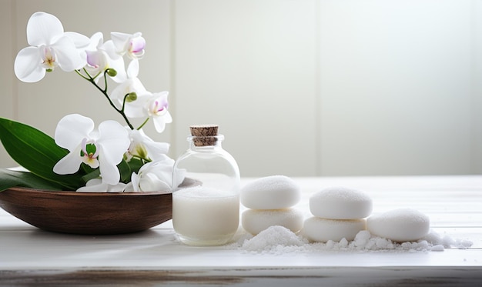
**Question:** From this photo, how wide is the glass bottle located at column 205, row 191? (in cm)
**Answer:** 7.2 cm.

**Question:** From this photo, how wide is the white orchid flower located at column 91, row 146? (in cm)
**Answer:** 7.8 cm.

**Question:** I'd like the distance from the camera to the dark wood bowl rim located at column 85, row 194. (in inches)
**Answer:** 36.3 in.

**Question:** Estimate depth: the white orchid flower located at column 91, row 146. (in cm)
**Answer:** 94.7 cm.

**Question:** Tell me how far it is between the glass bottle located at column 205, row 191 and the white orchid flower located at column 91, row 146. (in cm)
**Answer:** 13.6 cm.

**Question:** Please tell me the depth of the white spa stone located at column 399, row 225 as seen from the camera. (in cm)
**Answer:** 89.8 cm.

